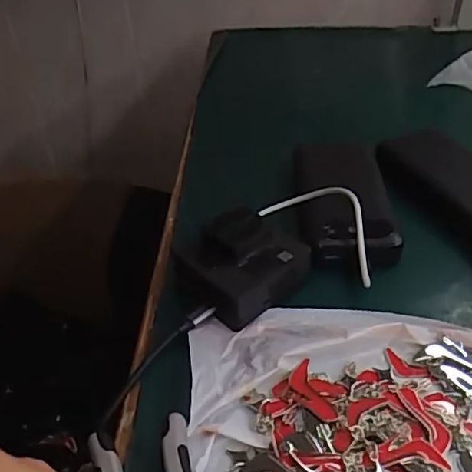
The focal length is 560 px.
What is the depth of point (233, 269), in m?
0.378
